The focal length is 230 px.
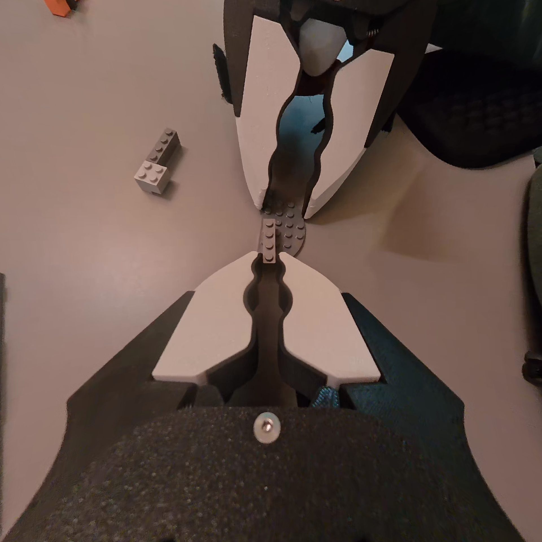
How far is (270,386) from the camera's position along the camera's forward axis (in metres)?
0.133

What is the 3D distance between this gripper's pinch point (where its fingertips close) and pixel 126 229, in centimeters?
9.8

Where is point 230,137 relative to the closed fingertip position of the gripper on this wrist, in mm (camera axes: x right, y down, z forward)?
(-32, -100, 42)

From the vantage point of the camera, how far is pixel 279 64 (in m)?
0.114

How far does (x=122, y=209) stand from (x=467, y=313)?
9.93 inches

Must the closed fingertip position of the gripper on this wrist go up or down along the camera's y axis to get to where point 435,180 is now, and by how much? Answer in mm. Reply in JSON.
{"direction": "up", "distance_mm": 68}

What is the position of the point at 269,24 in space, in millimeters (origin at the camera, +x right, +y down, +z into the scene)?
(-1, -115, 106)

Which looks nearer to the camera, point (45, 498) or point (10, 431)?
point (45, 498)

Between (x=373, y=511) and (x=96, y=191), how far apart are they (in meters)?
0.208

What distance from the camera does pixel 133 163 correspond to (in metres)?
0.169

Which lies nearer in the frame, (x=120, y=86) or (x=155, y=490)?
(x=155, y=490)

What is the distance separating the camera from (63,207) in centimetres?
15.3

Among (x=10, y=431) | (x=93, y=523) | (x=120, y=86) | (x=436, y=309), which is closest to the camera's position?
(x=93, y=523)

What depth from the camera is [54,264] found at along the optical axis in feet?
0.462

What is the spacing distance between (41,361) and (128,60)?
246 millimetres

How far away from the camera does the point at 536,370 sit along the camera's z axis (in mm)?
144

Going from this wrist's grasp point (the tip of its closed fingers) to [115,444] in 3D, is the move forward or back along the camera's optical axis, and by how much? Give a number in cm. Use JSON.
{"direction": "back", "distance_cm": 9.8}

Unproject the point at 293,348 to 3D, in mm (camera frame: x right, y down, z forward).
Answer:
(7, 24, 71)

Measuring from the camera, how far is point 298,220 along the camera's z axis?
0.168 metres

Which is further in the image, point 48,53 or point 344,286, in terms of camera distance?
point 48,53

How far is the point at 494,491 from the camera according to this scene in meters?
0.128

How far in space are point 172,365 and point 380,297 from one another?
0.139m

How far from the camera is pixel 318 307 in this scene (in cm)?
8.7

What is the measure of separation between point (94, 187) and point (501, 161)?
335mm

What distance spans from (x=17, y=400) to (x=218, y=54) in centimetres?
22.1

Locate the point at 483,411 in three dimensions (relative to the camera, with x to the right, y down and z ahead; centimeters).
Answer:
(13.1, 8.7, 14.1)

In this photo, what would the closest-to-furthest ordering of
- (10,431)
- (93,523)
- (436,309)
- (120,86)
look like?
(93,523) < (10,431) < (436,309) < (120,86)
